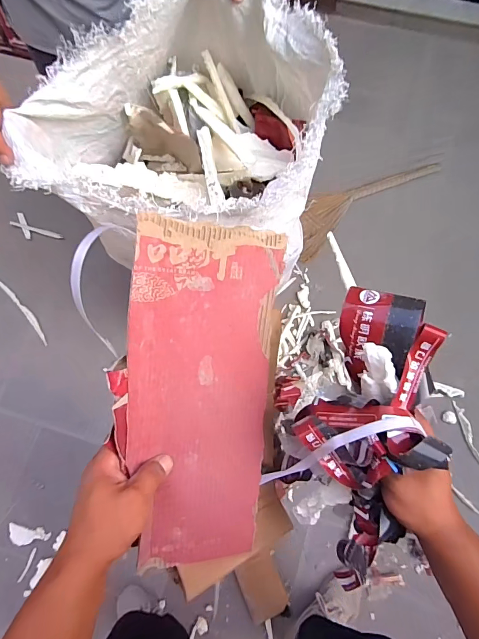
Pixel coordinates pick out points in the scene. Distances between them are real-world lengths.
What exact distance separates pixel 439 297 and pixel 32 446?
174.0 cm

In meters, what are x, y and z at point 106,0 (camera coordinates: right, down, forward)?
(-0.248, -0.601, 0.735)

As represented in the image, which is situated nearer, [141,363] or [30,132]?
[141,363]

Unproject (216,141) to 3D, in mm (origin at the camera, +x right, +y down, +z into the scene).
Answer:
(-43, -349, 746)

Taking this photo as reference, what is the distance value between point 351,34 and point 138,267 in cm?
218.1

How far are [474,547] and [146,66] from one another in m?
0.908

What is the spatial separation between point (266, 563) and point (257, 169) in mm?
1152

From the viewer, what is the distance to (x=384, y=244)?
1.660m

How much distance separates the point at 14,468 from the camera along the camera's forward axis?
135.5 cm

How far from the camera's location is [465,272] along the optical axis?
156.3 centimetres

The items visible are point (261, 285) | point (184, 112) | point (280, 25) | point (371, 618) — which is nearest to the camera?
point (261, 285)

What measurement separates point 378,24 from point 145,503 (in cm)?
229.4

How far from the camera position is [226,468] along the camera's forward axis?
1.536 ft

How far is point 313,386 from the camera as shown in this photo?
1.319m

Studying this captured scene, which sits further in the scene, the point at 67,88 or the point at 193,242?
the point at 67,88

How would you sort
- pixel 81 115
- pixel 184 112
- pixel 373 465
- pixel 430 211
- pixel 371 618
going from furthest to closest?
pixel 430 211 → pixel 371 618 → pixel 184 112 → pixel 81 115 → pixel 373 465

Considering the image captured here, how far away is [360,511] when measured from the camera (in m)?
0.425

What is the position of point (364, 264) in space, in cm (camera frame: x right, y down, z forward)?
(58.1, -25.0, 169.3)

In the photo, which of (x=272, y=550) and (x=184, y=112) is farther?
(x=272, y=550)

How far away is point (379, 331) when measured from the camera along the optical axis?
407 millimetres

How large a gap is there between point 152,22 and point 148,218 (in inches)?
19.62

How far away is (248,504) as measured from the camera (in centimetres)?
47.5

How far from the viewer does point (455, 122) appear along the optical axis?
1501 mm
